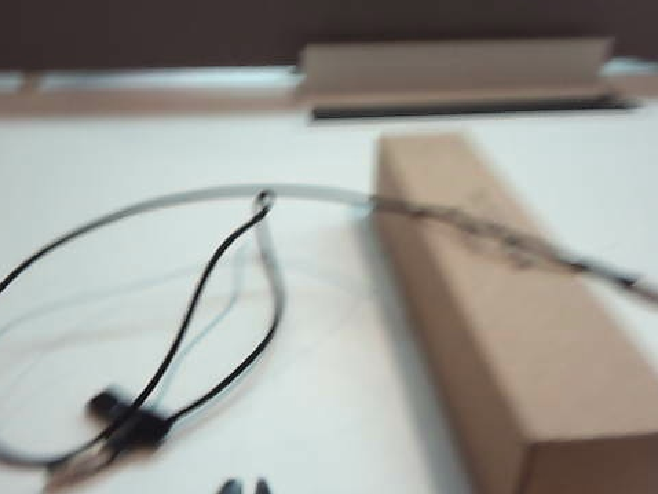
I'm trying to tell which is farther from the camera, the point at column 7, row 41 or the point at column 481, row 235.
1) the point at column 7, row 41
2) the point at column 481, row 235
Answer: 1
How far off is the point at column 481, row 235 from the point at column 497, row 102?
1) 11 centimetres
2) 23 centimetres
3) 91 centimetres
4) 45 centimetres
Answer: 4
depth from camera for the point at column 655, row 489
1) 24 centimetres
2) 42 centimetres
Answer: 1
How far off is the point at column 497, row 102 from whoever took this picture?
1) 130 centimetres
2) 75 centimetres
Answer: 2
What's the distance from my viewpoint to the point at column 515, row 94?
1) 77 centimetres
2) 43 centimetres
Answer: 1
